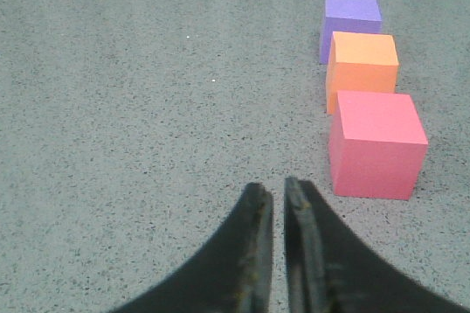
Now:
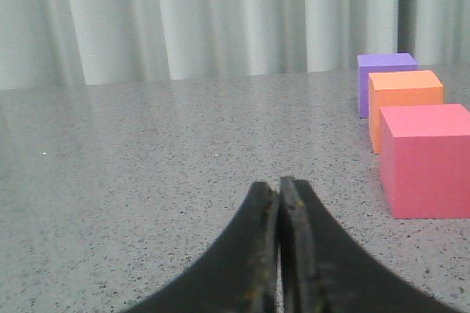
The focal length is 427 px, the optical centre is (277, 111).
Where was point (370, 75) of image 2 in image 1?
[334, 35]
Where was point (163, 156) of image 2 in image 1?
[124, 97]
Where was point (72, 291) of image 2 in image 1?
[49, 258]
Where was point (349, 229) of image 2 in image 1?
hidden
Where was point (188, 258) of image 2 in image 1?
[153, 227]
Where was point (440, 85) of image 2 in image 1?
[396, 61]
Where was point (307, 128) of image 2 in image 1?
[267, 71]
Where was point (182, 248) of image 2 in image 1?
[147, 216]
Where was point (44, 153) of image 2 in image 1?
out of view
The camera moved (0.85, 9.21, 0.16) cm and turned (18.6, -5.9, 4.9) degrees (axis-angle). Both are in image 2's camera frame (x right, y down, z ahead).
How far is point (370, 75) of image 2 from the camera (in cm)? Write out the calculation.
Match in image 1: (334, 35)
Lens distortion: small
Corrected for the turn = (334, 35) rotated by (-18.6, 5.9, -4.9) degrees = (379, 168)
Parallax in y = 168 − 75 = 93 px
Pixels from centre = 168 − 111 = 57 px
Depth = (focal length × move down − pixels from centre × move ahead) ÷ parallax = (427 × 9.21 − 57 × 0.16) ÷ 93 = (3932.67 − 9.12) ÷ 93 = 3923.55 ÷ 93 = 42.2 cm
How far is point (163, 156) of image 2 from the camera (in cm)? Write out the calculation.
Match in image 1: (124, 97)
Lens distortion: small
Corrected for the turn = (124, 97) rotated by (-18.6, 5.9, -4.9) degrees = (172, 249)
Parallax in y = 249 − 156 = 93 px
Pixels from centre = 249 − 111 = 138 px
Depth = (focal length × move down − pixels from centre × move ahead) ÷ parallax = (427 × 9.21 − 138 × 0.16) ÷ 93 = (3932.67 − 22.08) ÷ 93 = 3910.59 ÷ 93 = 42.0 cm
